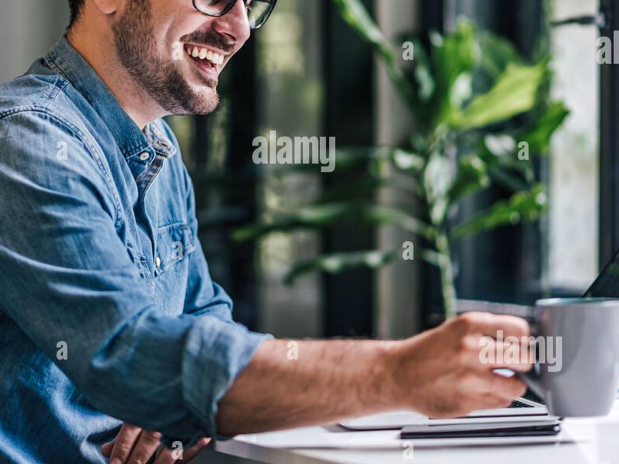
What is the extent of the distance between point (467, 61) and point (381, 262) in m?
0.66

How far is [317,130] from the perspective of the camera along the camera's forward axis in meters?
3.67

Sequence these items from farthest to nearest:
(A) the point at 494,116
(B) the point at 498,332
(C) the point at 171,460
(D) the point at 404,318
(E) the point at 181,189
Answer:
(D) the point at 404,318 > (A) the point at 494,116 > (E) the point at 181,189 > (C) the point at 171,460 > (B) the point at 498,332

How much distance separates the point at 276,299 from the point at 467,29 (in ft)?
4.47

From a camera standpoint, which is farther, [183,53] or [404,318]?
[404,318]

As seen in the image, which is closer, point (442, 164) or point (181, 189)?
point (181, 189)

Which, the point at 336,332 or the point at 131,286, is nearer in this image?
the point at 131,286

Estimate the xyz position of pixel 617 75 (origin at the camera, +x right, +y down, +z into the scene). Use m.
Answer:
(0.66, -0.34, 2.17)

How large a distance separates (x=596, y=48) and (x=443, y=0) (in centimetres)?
97

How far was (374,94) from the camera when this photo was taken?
11.2ft

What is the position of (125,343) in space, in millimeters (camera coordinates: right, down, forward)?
(-193, 117, 1060)

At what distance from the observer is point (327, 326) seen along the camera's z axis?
350 centimetres

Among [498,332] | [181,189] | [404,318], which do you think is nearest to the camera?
[498,332]

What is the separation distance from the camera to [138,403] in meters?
1.06

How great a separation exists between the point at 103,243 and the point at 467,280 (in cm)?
226

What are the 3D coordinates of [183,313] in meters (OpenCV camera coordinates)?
(-0.20, 0.13, 1.58)

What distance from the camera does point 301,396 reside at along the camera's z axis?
1.05m

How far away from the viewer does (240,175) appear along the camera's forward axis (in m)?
3.68

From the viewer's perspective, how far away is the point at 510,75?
2.79 meters

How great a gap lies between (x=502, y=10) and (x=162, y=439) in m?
2.37

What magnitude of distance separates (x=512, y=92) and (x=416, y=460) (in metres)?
1.90

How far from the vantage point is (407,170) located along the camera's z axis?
10.4ft

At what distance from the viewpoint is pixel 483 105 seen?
9.32 ft
